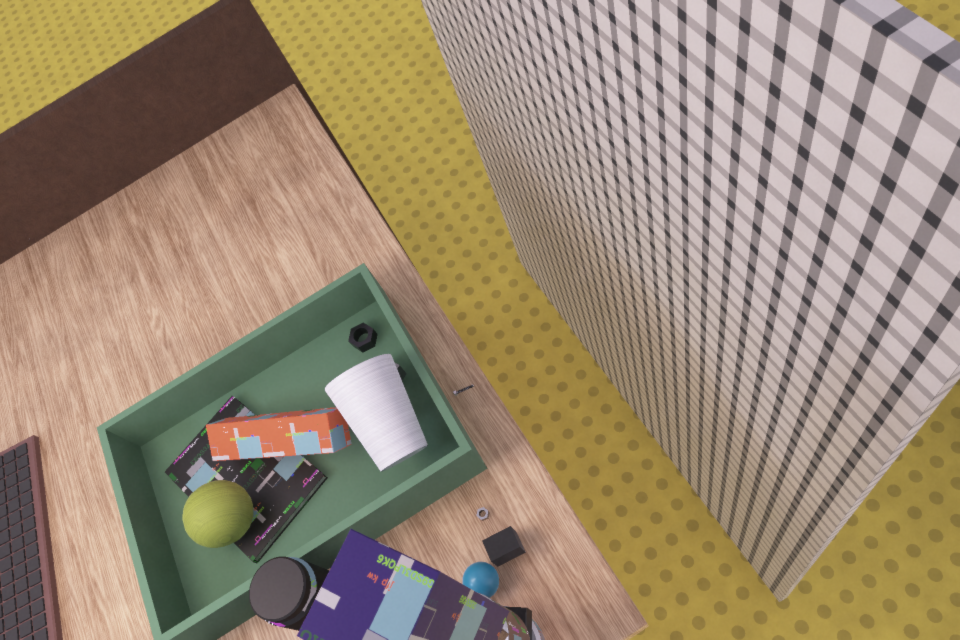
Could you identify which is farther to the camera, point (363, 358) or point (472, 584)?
point (363, 358)

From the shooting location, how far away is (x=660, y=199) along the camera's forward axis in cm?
82.9

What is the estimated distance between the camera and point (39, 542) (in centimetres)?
98.2

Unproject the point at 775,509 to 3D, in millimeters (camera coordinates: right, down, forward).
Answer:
(450, 288, 1153)

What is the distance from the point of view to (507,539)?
818 mm

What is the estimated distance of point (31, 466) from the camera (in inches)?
40.96

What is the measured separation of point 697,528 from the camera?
1659mm

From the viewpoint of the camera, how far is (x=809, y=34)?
0.448 metres

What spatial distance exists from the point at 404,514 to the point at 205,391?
332 mm

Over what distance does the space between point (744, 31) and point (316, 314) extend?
2.152 ft

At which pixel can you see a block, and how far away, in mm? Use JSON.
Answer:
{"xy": [503, 546], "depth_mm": 815}

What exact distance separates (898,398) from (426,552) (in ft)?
1.692

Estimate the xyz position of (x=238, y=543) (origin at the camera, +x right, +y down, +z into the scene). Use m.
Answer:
(-0.291, 0.269, 0.912)

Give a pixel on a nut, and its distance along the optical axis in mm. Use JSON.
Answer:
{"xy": [367, 341], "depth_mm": 992}

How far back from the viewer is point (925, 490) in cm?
158.4

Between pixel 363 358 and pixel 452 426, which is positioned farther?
pixel 363 358

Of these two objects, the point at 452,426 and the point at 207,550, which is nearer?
the point at 452,426

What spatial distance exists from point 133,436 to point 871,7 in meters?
0.950

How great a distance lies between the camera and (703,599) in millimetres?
1593
